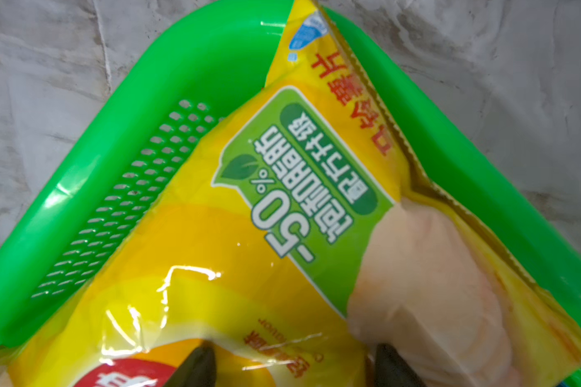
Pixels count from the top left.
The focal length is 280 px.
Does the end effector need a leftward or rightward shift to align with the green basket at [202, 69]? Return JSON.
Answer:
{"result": "left"}
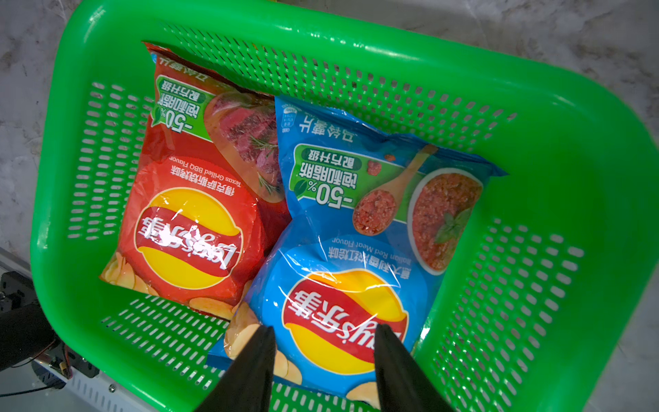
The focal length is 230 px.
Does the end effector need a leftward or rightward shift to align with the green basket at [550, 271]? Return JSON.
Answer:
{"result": "right"}
